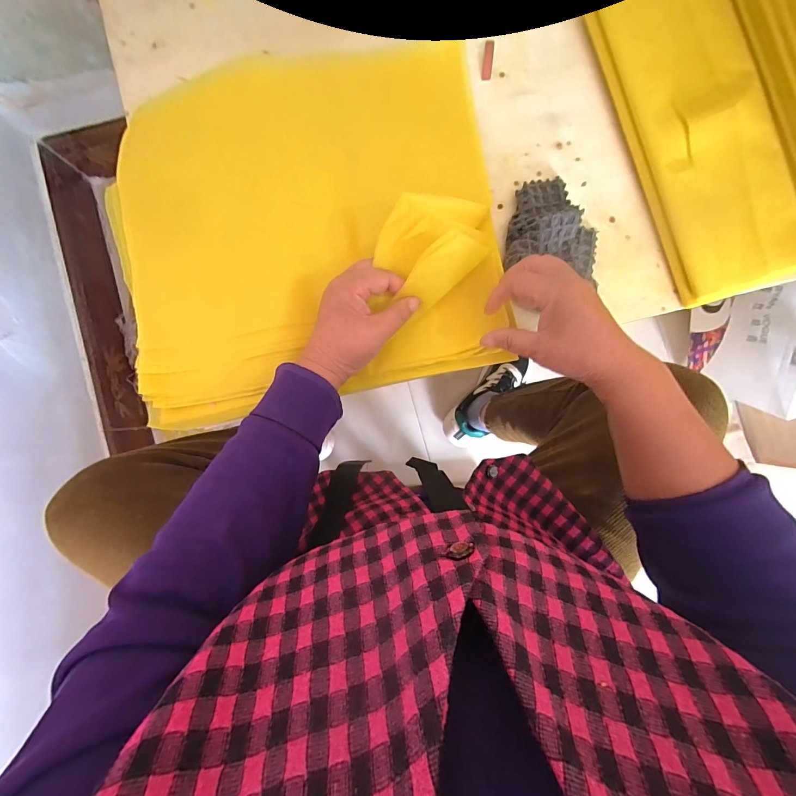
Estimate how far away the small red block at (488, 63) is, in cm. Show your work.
Opposite edges: (490, 40), (485, 80)
Physical size ≈ 4.8 cm
Size in the image = sqrt((490 - 485)^2 + (80 - 40)^2) = 40 px
Focal length ≈ 350 px
Depth = focal length * physical size / size in the image = 350 * 4.8 / 40 = 42.0 cm
